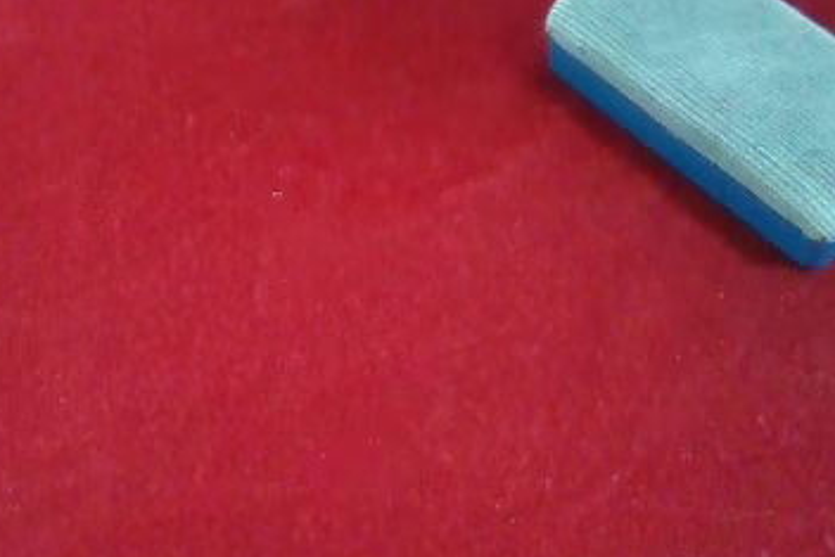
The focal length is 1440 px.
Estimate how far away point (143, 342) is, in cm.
41.5
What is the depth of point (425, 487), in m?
0.383
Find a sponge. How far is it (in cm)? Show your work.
Position in the image: (807, 141)
Edges: (681, 169), (802, 14)
Size in pixels = sqrt((802 - 681)**2 + (169 - 14)**2) = 197 px
Actual size ~ 5.6 cm
Depth = focal length * actual size / size in pixels = 1440 * 5.6 / 197 = 40.9 cm
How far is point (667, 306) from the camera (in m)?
0.406
